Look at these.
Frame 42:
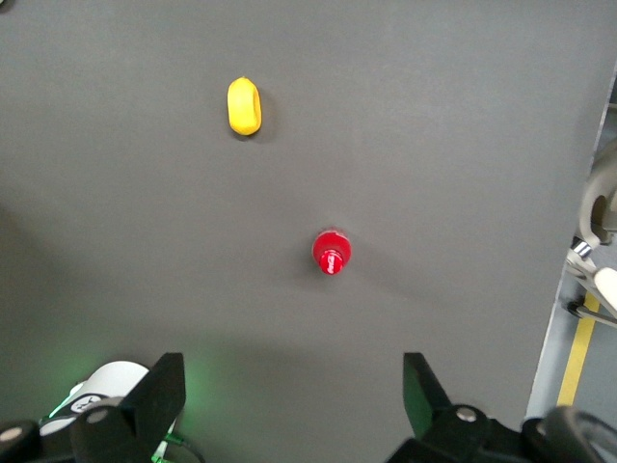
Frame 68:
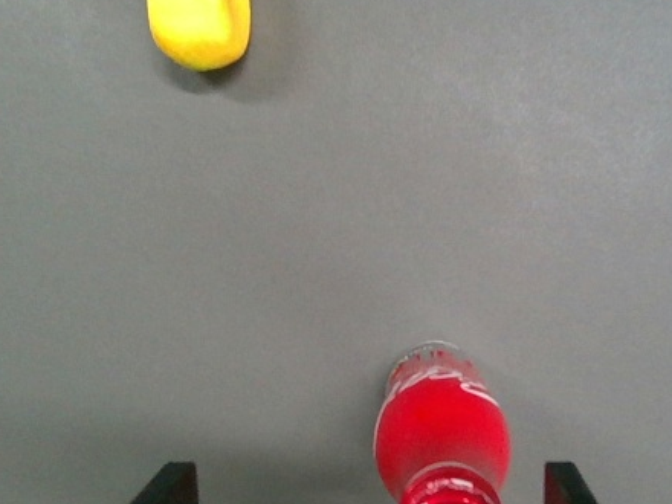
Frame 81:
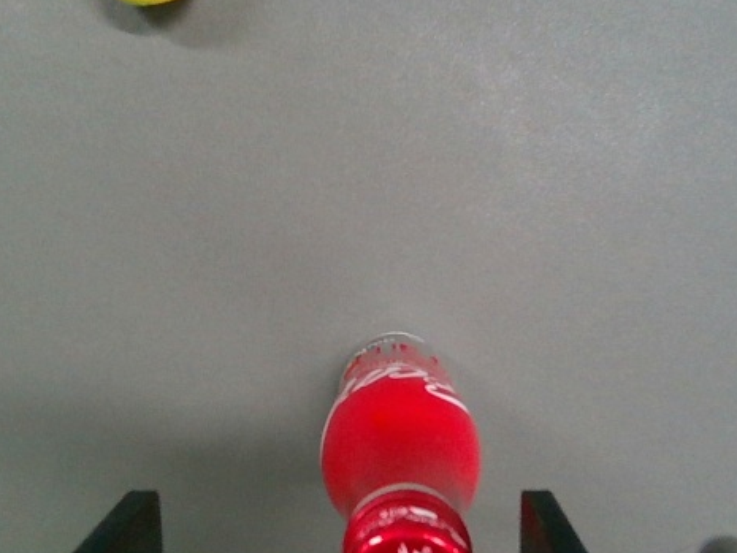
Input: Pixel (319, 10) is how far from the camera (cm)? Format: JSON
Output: {"estimate_cm": 29.3}
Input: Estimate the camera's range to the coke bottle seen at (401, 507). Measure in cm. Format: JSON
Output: {"estimate_cm": 12.7}
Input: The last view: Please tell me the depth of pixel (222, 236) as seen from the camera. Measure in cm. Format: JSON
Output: {"estimate_cm": 29.9}
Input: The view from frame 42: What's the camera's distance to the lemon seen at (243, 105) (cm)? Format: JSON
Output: {"estimate_cm": 53.9}
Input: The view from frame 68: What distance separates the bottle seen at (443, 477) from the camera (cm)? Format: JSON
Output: {"estimate_cm": 15.3}
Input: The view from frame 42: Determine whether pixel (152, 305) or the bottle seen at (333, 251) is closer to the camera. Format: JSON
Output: {"estimate": "bottle seen at (333, 251)"}
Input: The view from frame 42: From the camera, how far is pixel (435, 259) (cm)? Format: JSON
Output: {"estimate_cm": 60.0}
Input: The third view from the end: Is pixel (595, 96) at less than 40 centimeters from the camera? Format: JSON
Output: {"estimate": false}
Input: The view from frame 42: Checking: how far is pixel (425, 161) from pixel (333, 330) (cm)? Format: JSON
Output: {"estimate_cm": 31.2}
